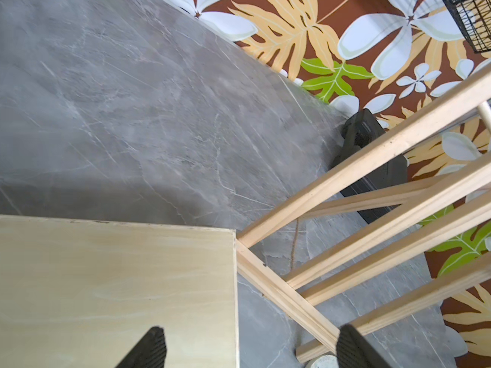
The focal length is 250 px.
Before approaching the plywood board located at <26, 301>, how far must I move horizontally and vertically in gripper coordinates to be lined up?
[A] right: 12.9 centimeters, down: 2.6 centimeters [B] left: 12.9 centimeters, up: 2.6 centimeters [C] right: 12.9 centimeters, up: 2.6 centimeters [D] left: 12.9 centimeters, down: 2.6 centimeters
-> D
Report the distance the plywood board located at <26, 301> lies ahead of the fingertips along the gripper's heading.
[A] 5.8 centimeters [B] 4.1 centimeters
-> B
